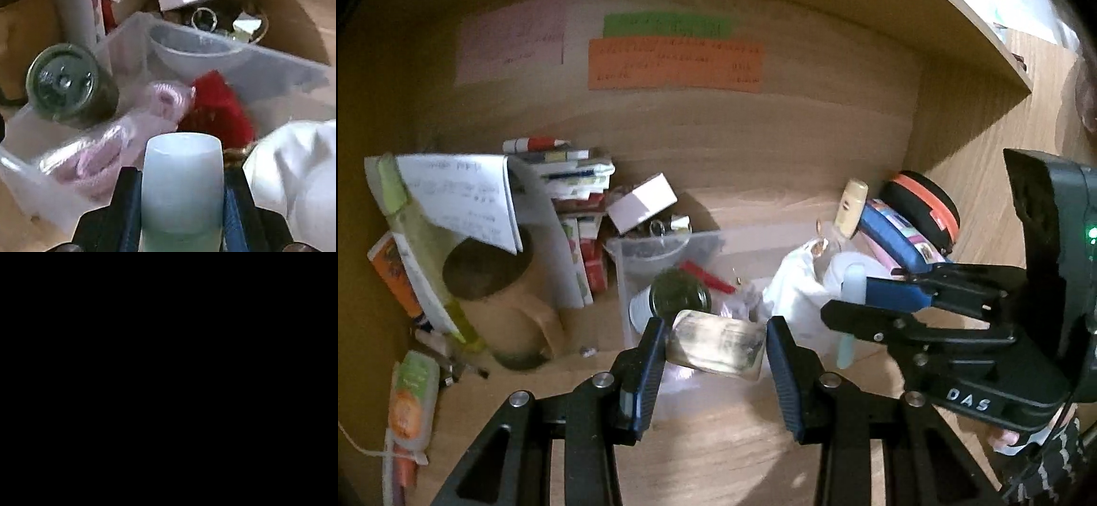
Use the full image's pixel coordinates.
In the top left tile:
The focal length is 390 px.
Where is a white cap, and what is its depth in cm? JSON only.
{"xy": [183, 220], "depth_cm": 10.4}
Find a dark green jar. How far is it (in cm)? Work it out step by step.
Location: (71, 89)
Endpoints: (28, 71), (118, 100)
Apparent size = sqrt((118 - 28)^2 + (100 - 71)^2) = 95 px
Actual size ≈ 5.0 cm
Depth = focal length * actual size / apparent size = 390 * 5.0 / 95 = 20.5 cm
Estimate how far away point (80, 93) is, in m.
0.19
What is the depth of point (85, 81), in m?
0.19
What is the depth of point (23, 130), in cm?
21.8
